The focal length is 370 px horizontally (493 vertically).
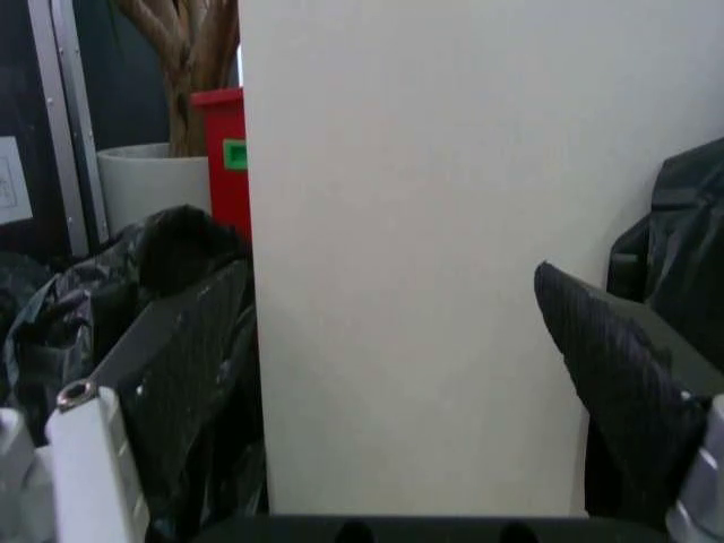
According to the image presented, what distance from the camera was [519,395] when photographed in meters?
0.462

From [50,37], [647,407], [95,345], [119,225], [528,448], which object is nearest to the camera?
[647,407]

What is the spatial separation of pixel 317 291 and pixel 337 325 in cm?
4.5

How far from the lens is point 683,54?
1.164 feet

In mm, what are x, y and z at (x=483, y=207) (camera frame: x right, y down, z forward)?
(145, -58, 429)

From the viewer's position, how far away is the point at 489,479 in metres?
0.497

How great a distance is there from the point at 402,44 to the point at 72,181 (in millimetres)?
649

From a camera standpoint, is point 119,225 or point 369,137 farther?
point 119,225

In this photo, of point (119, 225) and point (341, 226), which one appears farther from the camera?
point (119, 225)

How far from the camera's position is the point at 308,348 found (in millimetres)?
524

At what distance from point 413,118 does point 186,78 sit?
0.652 metres

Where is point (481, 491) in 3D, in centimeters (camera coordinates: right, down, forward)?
(16.7, 22.5, 50.3)

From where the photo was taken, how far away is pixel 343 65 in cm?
43.5

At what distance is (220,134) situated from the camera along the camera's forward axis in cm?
64.9

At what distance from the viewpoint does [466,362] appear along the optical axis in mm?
471

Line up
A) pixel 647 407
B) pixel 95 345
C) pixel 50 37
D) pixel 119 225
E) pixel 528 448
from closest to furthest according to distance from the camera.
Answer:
1. pixel 647 407
2. pixel 95 345
3. pixel 528 448
4. pixel 50 37
5. pixel 119 225

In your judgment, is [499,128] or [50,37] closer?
[499,128]

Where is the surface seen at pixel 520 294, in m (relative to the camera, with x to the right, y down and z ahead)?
(0.193, 0.019, 0.438)

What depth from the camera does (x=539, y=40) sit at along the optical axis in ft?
1.252

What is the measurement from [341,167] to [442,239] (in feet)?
0.468

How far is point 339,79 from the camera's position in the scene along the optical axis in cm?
44.0

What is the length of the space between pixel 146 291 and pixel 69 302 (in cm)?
7.7

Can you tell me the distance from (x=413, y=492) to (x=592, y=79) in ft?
1.472
